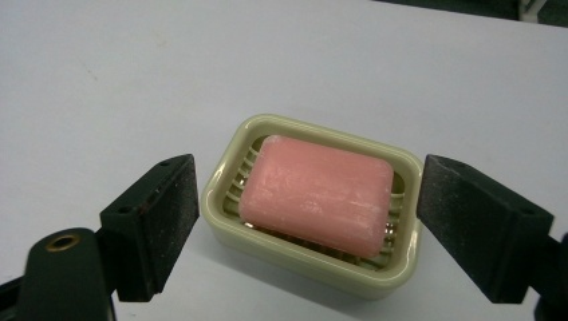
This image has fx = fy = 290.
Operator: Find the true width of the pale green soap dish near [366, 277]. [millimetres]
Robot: 119 millimetres
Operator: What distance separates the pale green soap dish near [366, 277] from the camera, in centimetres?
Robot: 14.2 centimetres
